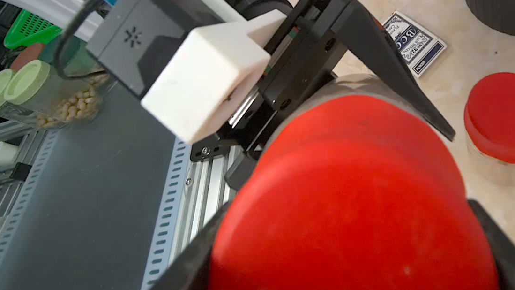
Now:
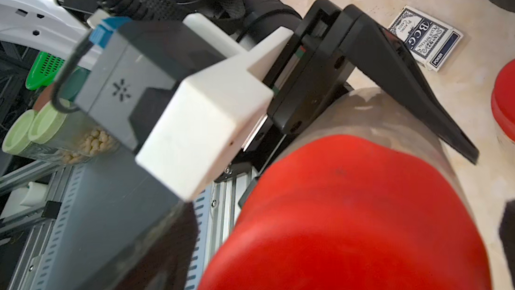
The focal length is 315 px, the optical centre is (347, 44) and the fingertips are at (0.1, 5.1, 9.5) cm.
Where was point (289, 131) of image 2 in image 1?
[279, 108]
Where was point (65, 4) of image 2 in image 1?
out of view
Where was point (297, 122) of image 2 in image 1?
[286, 99]
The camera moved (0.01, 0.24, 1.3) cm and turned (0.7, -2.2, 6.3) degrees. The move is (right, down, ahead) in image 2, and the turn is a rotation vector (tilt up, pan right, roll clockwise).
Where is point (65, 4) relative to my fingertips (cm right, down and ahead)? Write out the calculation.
Same point in image 1: out of view, so can't triangulate
Depth by eye ≈ 20.7 cm
Right of the camera ≈ -18.6 cm
Down from the camera ≈ -2.4 cm
Offset = (right, down, depth) - fingertips = (-18.6, -2.4, 20.7) - (0.1, 5.1, 9.5) = (-18.7, -7.5, 11.2) cm
Between the fingers? no
